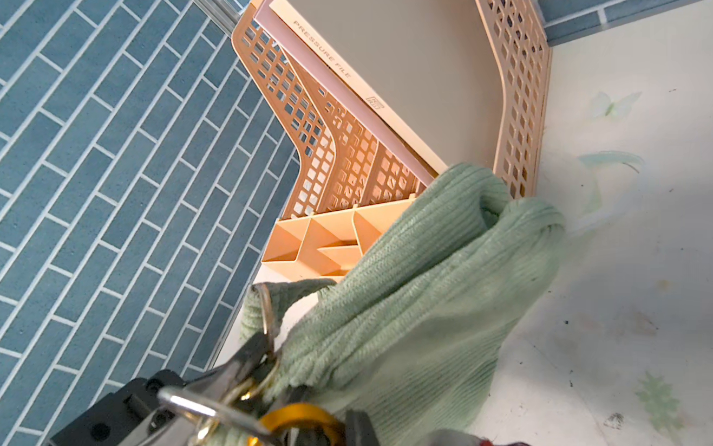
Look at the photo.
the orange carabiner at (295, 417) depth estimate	8.9 cm
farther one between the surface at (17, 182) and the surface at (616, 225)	the surface at (17, 182)
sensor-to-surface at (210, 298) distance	70.4 cm
